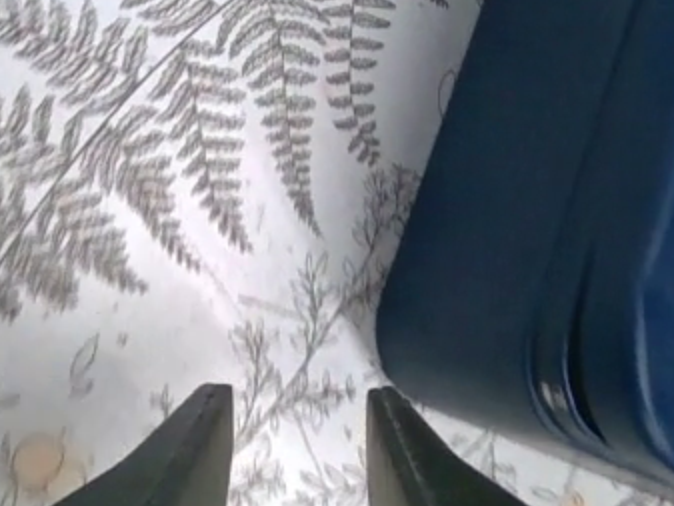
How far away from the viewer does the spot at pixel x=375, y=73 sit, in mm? about 206 mm
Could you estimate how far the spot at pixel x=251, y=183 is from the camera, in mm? about 190 mm
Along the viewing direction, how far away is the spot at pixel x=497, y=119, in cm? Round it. about 20 cm
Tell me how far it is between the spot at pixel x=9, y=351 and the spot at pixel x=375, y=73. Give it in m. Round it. about 0.10 m
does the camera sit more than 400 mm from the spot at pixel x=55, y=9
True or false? false
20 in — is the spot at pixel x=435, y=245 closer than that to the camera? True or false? true
